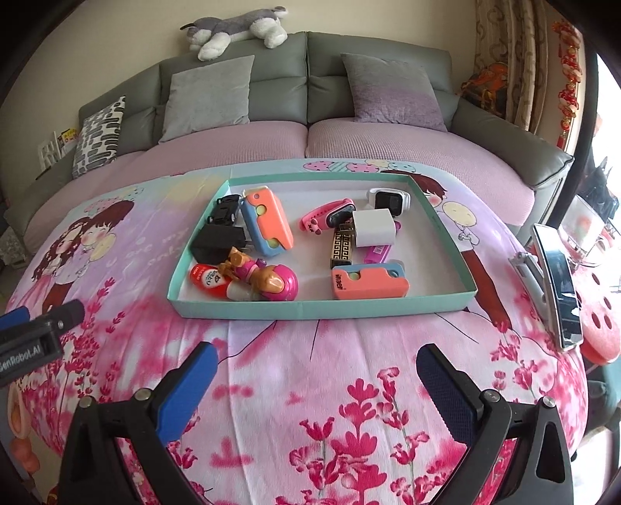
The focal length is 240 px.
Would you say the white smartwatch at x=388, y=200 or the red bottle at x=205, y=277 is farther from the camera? The white smartwatch.
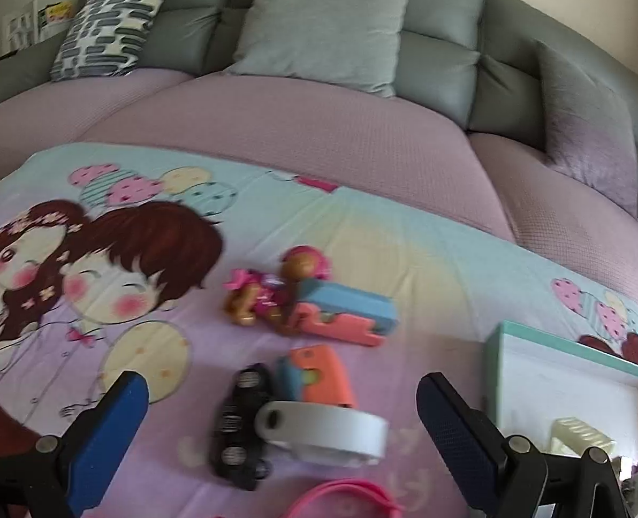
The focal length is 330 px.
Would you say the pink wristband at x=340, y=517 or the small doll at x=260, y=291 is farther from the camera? The small doll.
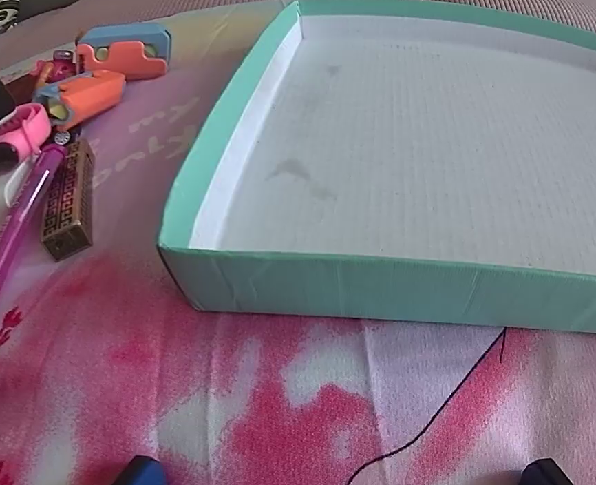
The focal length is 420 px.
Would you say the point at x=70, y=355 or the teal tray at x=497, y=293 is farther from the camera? The point at x=70, y=355.
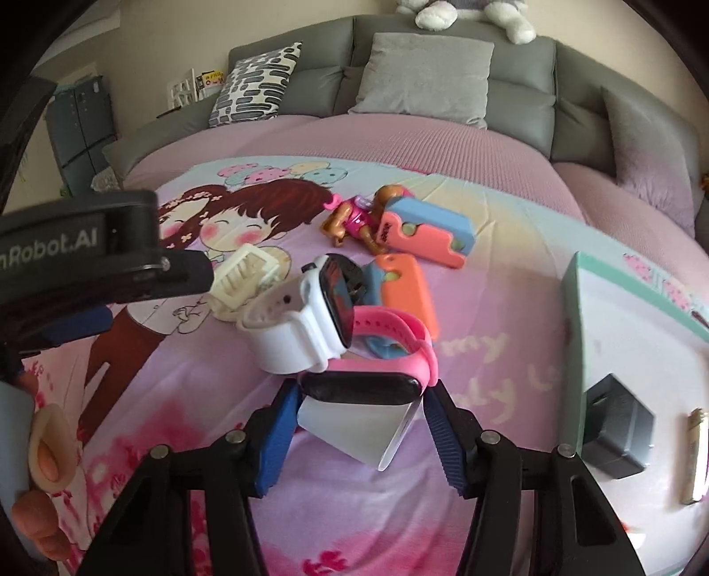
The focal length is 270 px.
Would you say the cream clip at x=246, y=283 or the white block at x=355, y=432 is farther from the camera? The cream clip.
